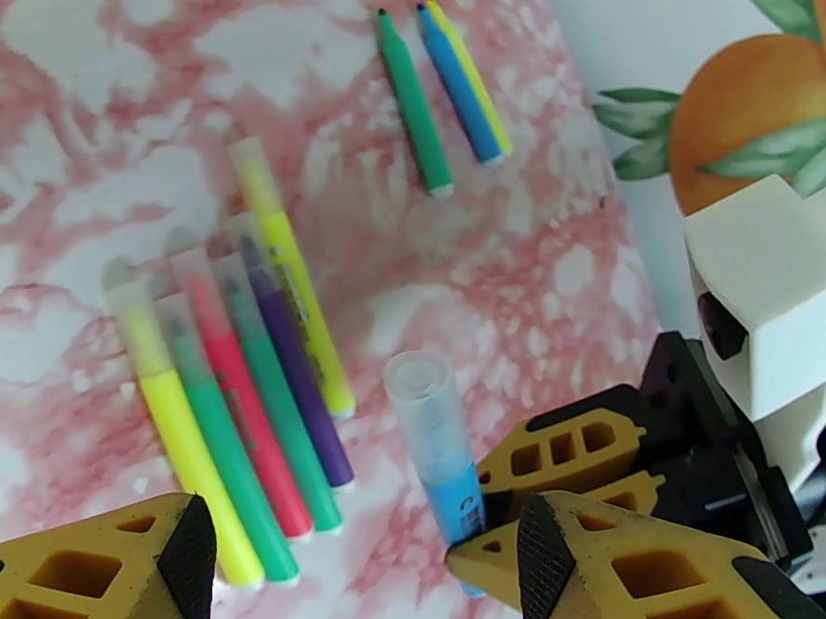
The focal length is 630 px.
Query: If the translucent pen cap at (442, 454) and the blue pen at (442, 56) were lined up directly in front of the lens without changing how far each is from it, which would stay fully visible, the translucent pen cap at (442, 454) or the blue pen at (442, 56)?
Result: the translucent pen cap
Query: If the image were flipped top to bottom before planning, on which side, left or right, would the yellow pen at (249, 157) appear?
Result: left
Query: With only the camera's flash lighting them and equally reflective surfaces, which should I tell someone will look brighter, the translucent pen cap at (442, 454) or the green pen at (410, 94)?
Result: the translucent pen cap
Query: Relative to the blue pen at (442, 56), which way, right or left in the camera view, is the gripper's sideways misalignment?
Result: left
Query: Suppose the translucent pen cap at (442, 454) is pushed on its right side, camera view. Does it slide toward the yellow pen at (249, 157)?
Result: yes
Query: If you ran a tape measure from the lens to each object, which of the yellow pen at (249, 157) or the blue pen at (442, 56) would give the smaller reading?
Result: the yellow pen
